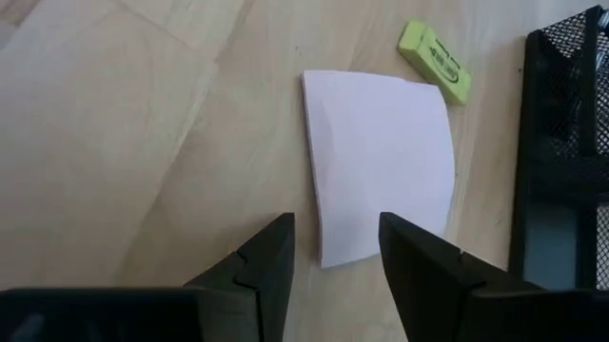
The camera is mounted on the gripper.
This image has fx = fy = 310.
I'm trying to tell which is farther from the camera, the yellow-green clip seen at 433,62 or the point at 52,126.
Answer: The yellow-green clip seen at 433,62
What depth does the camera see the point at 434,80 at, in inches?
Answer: 6.1 inches
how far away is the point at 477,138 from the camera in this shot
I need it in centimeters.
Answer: 17.6 centimeters
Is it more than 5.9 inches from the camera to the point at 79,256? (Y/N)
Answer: N
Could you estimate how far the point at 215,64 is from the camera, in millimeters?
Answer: 102 millimeters
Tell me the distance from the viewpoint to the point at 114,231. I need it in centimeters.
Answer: 8.3 centimeters
